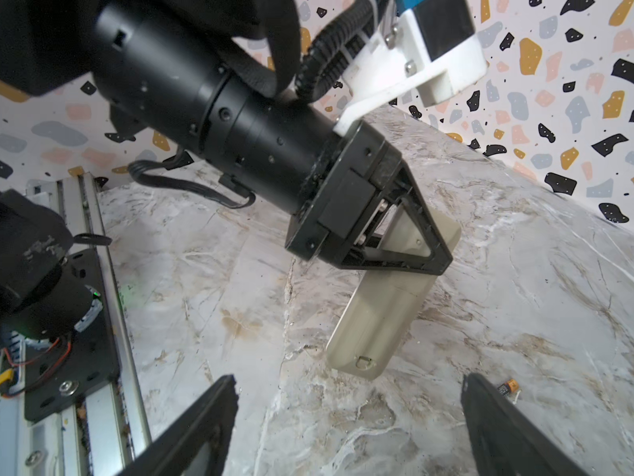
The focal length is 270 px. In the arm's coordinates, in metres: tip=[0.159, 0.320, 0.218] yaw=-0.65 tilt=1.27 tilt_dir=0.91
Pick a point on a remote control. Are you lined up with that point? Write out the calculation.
Remote control: at (380, 313)
Spot straight below the gripper: (340, 474)
Error right in the picture ≈ 0.025 m
Error up in the picture ≈ 0.064 m
Picture right, in the arm's axes = (cos(yaw), sin(yaw)) = (cos(-0.65), sin(-0.65)) = (0.796, -0.605)
Picture up, in the arm's axes = (-sin(yaw), cos(yaw)) = (0.605, 0.796)
Move = error right × picture right + error up × picture up = 0.025 × (0.796, -0.605) + 0.064 × (0.605, 0.796) = (0.059, 0.036) m
Target = tip + move = (0.159, 0.320) + (0.059, 0.036) = (0.218, 0.356) m
Distance to move = √(0.059² + 0.036²) = 0.069 m
Lined up (within 0.02 m)? 0.069 ≥ 0.02, so no
